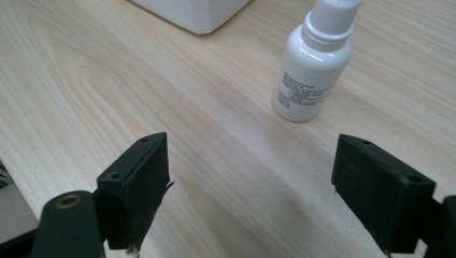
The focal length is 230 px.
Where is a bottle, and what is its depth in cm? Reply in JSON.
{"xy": [317, 55], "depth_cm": 10.4}
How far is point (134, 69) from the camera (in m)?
0.169
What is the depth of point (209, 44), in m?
0.181
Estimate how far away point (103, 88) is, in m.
0.161
